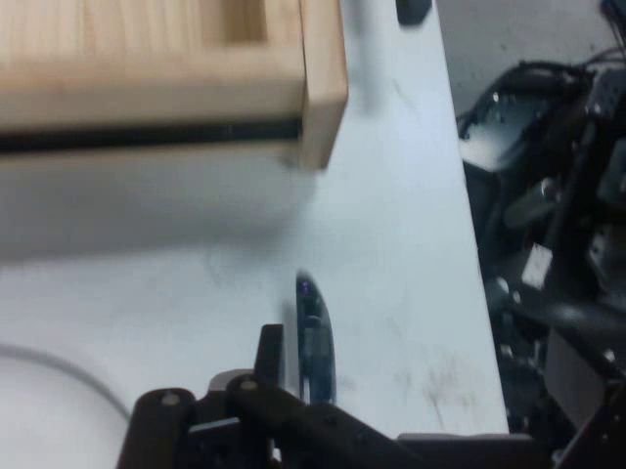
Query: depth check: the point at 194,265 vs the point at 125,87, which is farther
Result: The point at 194,265 is deeper.
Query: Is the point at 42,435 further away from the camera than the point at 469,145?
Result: No
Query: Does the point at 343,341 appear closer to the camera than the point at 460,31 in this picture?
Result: Yes
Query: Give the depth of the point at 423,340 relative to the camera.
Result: The depth is 12.6 inches.
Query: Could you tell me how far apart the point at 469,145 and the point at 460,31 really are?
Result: Roughly 12.0 inches in a straight line.
